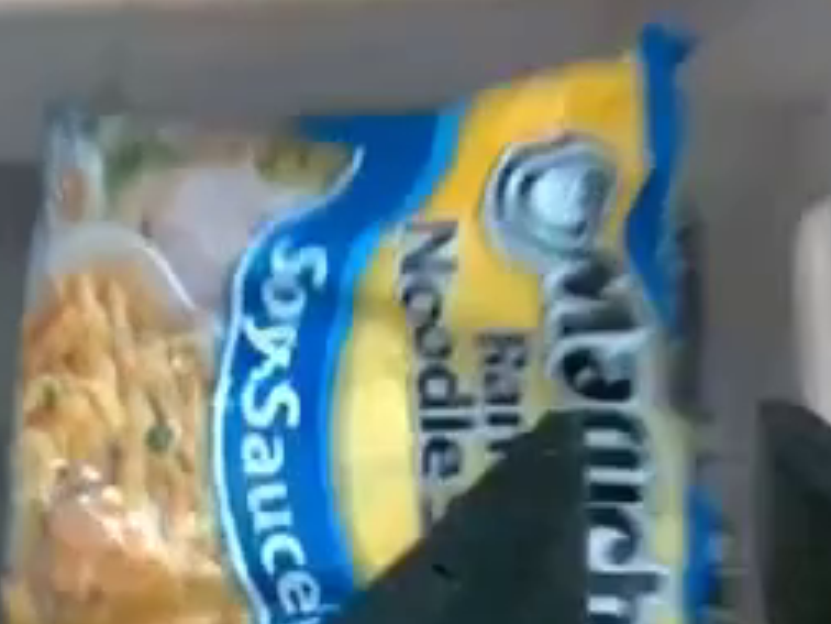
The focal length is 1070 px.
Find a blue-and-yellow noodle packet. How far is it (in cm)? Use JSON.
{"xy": [347, 288], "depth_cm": 15.8}
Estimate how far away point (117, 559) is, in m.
0.16
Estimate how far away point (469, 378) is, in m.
0.15
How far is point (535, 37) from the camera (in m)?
0.23
